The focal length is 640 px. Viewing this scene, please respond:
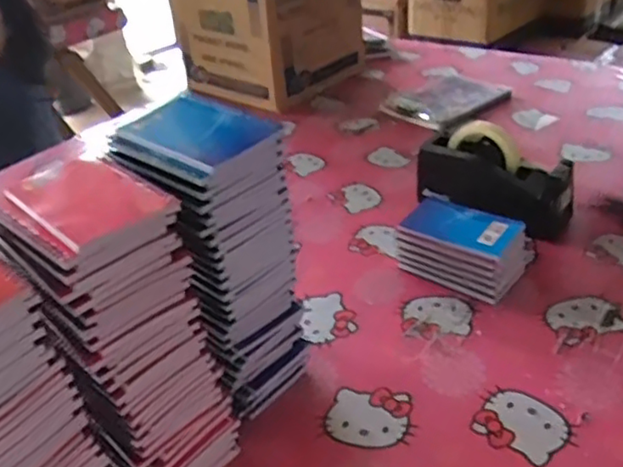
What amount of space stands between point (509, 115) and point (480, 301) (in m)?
0.546

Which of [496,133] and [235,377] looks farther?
[496,133]

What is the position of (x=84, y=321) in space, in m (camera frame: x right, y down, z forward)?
(-0.158, 0.061, 0.443)

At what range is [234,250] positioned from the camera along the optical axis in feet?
1.733

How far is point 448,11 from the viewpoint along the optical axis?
230.4 centimetres

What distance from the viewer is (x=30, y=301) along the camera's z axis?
396 mm

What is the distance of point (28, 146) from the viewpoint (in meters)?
1.770

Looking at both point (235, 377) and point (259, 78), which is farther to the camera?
point (259, 78)

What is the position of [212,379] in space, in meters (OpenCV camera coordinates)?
(-0.086, 0.126, 0.553)

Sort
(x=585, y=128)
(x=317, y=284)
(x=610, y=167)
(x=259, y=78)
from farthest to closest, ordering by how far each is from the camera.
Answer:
1. (x=259, y=78)
2. (x=585, y=128)
3. (x=610, y=167)
4. (x=317, y=284)

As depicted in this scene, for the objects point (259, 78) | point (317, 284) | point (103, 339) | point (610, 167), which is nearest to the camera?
point (103, 339)

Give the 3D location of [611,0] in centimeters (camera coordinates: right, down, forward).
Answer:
(116.5, -90.5, 247.6)

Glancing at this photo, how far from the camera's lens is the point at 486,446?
0.583 meters

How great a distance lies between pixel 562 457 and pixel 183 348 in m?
0.344

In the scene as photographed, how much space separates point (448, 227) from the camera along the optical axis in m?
0.759

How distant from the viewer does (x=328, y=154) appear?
1109mm

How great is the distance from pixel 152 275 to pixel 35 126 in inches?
58.89

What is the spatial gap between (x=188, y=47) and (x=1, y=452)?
3.616 feet

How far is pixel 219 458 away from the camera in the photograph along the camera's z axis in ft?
1.893

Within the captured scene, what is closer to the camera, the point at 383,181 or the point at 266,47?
the point at 383,181

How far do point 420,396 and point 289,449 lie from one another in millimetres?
142

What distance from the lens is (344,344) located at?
70.6 centimetres

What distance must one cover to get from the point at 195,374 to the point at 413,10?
7.165 ft
